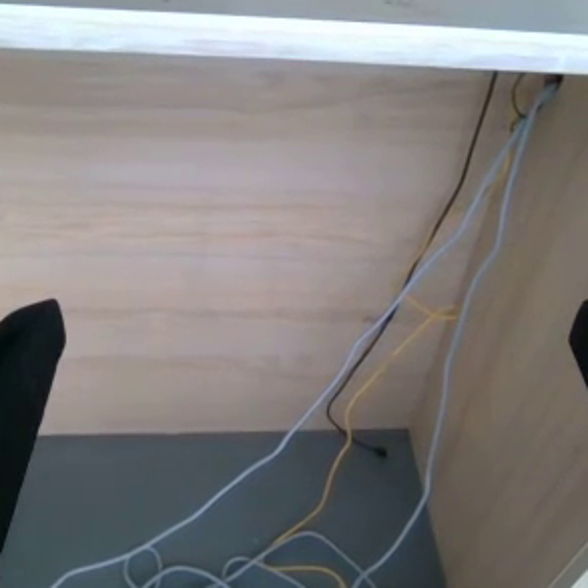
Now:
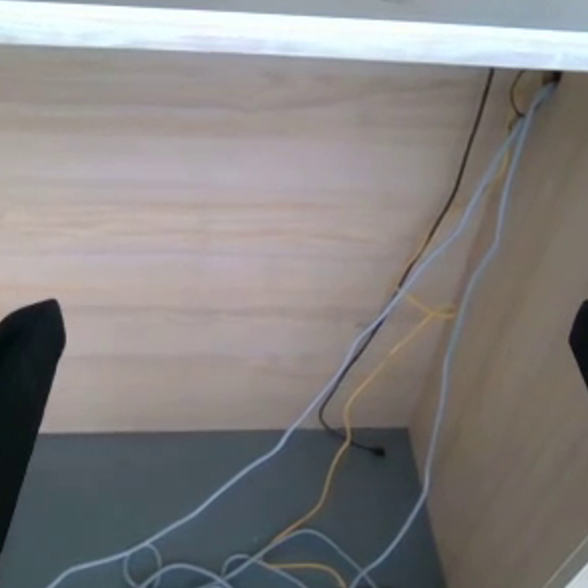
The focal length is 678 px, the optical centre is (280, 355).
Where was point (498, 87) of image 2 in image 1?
[501, 88]
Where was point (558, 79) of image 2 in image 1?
[560, 81]
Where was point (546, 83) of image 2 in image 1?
[548, 84]
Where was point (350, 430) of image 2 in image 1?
[351, 432]
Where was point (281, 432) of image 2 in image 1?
[282, 434]
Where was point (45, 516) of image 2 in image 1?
[45, 519]
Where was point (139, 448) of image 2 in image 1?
[139, 450]
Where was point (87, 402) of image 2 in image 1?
[87, 403]
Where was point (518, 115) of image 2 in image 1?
[520, 116]
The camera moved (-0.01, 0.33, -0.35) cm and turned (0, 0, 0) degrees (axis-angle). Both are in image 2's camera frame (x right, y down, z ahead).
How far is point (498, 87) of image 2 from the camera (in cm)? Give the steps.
Match in image 1: (501, 88)
Lens distortion: small
Without the rotation = (501, 88) rotated by (0, 0, 0) degrees = (501, 88)
Parallax in x = 501 - 498 = 3 px, too small to triangulate
Estimated depth ≈ 83.9 cm
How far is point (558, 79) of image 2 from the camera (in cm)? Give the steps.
Match in image 1: (560, 81)
Lens distortion: small
Without the rotation = (560, 81) rotated by (0, 0, 0) degrees = (560, 81)
Parallax in x = 560 - 558 = 2 px, too small to triangulate
Estimated depth ≈ 80.0 cm
